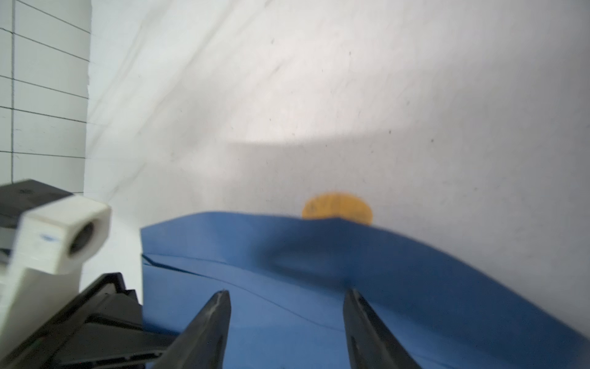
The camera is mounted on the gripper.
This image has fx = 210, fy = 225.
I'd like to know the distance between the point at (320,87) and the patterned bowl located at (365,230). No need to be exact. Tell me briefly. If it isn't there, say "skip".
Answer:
skip
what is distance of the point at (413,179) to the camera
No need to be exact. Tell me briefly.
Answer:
That's 11 centimetres.
